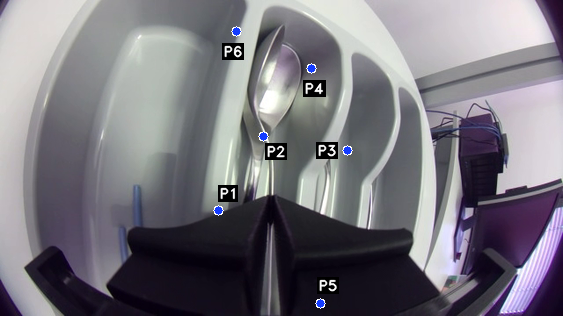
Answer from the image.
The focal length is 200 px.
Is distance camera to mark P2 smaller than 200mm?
Yes.
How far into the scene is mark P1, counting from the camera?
I'd estimate 69mm.
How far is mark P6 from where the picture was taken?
Mark P6 sits about 80mm away.
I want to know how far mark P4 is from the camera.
Approximately 125mm.
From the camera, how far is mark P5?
31mm.
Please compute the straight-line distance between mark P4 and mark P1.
Roughly 105mm.
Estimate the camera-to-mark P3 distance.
Mark P3 sits about 167mm away.
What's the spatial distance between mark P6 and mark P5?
~103mm
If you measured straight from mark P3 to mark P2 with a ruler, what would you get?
The distance is about 85mm.
